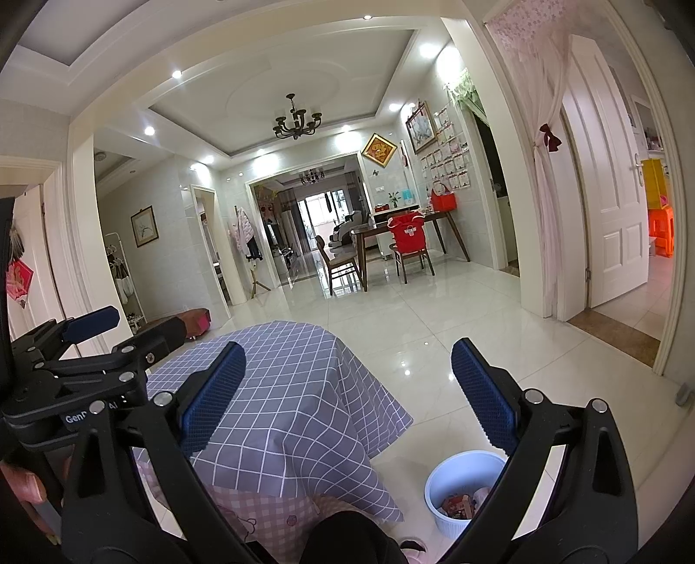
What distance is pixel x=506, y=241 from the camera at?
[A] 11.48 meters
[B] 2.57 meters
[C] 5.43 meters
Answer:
B
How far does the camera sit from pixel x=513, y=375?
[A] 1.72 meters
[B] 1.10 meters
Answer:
B
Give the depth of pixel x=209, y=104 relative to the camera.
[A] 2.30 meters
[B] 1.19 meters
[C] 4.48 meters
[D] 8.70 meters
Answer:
A
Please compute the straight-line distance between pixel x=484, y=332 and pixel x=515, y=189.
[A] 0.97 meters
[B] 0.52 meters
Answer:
A
